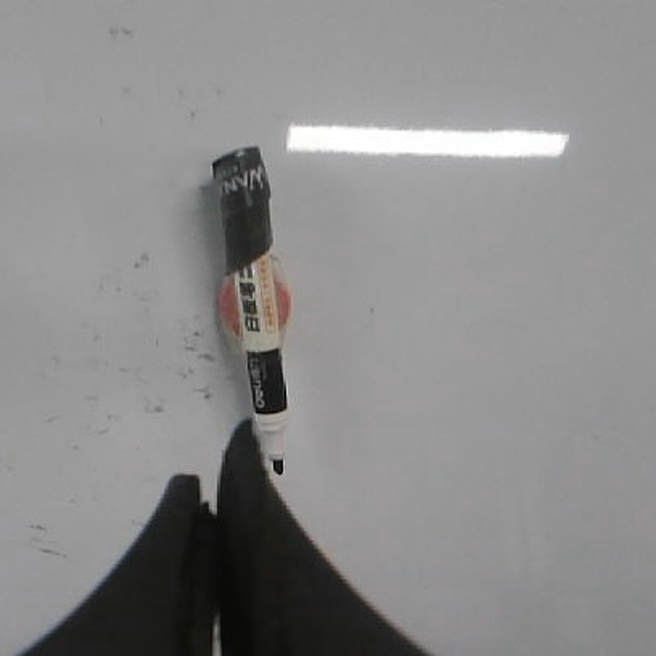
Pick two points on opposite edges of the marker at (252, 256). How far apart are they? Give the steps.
Real span ≈ 12.3 cm
Endpoints: (247, 148), (261, 444)
Apparent span = √((261 − 247)² + (444 − 148)²) = 296 px
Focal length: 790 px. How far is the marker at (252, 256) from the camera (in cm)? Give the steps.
Distance = focal length × real span ÷ apparent span = 790 × 12.3 ÷ 296 = 32.8 cm
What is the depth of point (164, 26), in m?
0.315
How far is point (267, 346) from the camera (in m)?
0.319
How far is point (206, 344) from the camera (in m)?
0.347
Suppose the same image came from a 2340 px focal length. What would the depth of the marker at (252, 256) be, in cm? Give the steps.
Distance = focal length × real span ÷ apparent span = 2340 × 12.3 ÷ 296 = 97.2 cm
